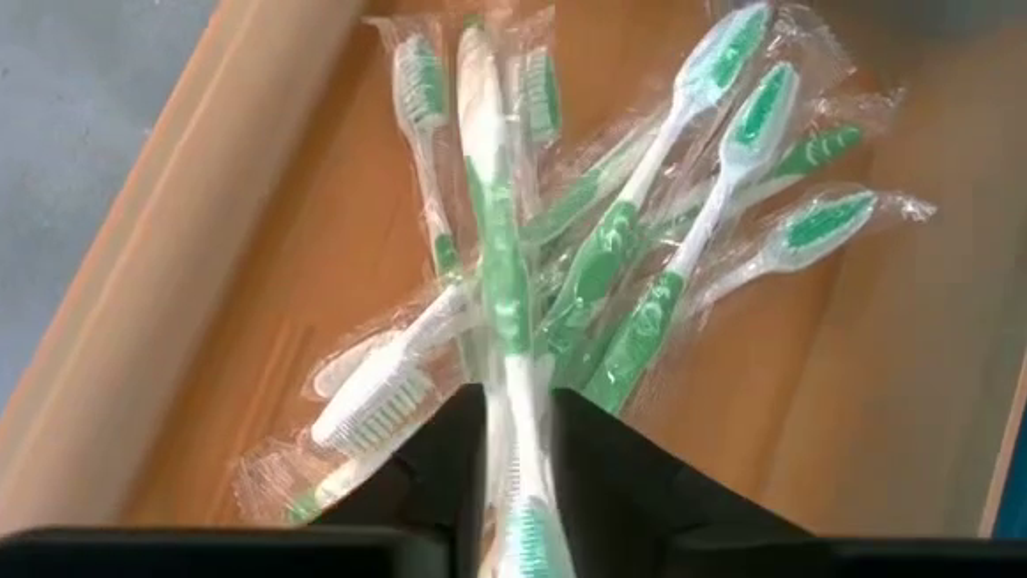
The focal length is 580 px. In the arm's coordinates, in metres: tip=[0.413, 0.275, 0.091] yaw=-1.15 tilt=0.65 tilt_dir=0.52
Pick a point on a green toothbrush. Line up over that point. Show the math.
Green toothbrush: pixel (499, 336)
Spot straight below the gripper: (519, 437)
Gap right in the picture ≈ -0.005 m
Gap up in the picture ≈ 0.024 m
Picture right, in the arm's axes = (cos(yaw), sin(yaw)) = (cos(-1.15), sin(-1.15)) = (0.408, -0.913)
Picture up, in the arm's axes = (-sin(yaw), cos(yaw)) = (0.913, 0.408)
Move = gap right * picture right + gap up * picture up = -0.005 * (0.408, -0.913) + 0.024 * (0.913, 0.408) = (0.020, 0.014) m
Goal = tip + move = (0.413, 0.275) + (0.020, 0.014) = (0.433, 0.289) m
Distance to move = sqrt(0.020^2 + 0.014^2) = 0.024 m
Lined up already (within 0.02 m)? 0.024 >= 0.02, so no
